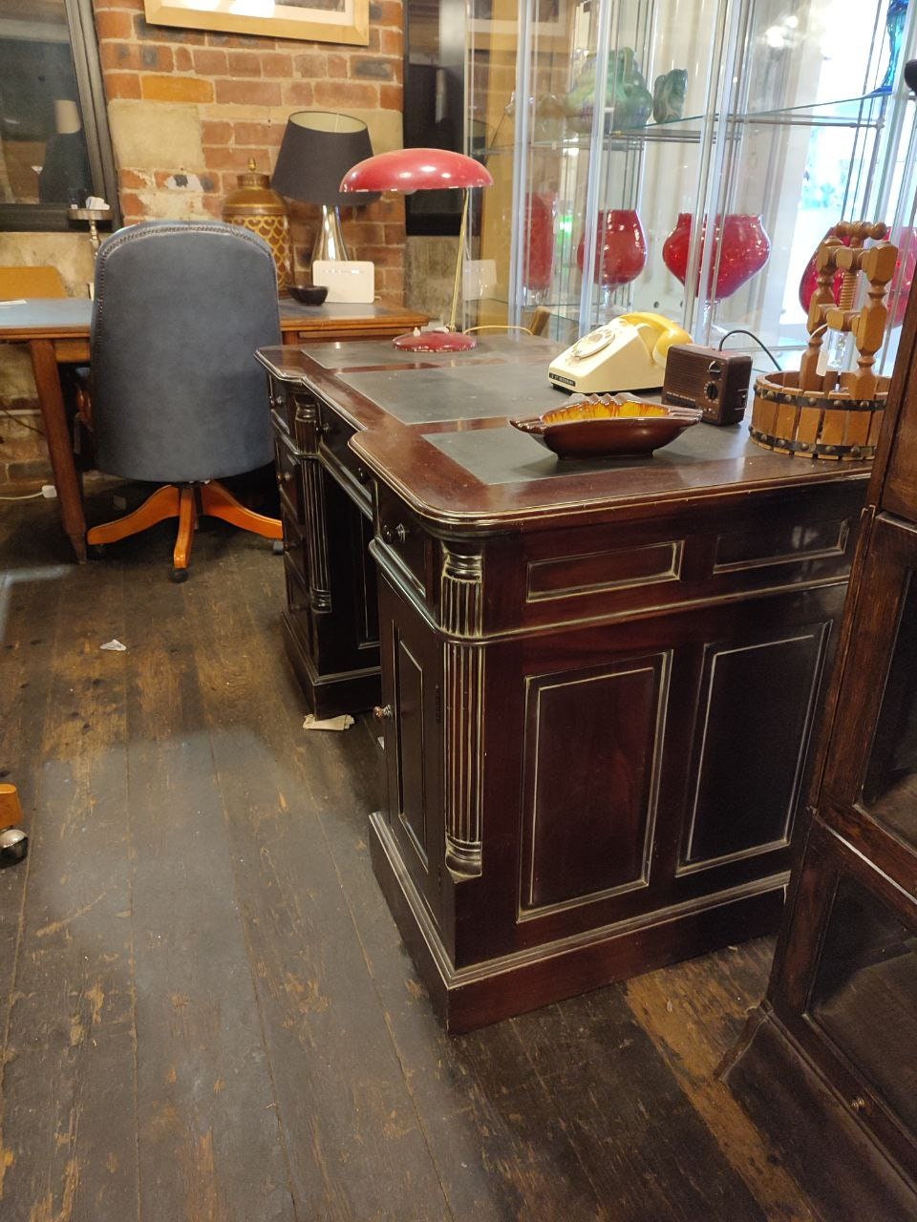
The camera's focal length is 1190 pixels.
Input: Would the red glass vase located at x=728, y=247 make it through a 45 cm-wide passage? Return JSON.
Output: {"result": true}
